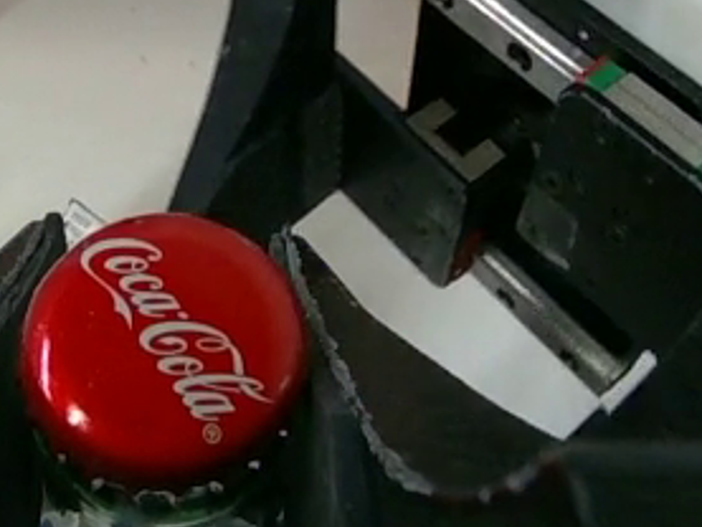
Q: Along the viewing direction, how far away is the spot at 523,19? Measure in cm. Number only.
A: 18.0
Q: Need depth of the spot at 280,183 from the camera. Measure in cm. Number only.
A: 23.9
Q: Could you estimate how far the spot at 452,26 is from the camera? Measure in cm. Number only.
A: 20.3
Q: How far is the spot at 264,168 away from the spot at 523,19? Measure in cm. Number only.
A: 7.2
Q: How far is the spot at 348,51 from the spot at 72,62? Measure in cm. Number only.
A: 20.3
Q: Give the depth of the spot at 264,168 relative to the camera. Measure in cm. Number only.
A: 22.6
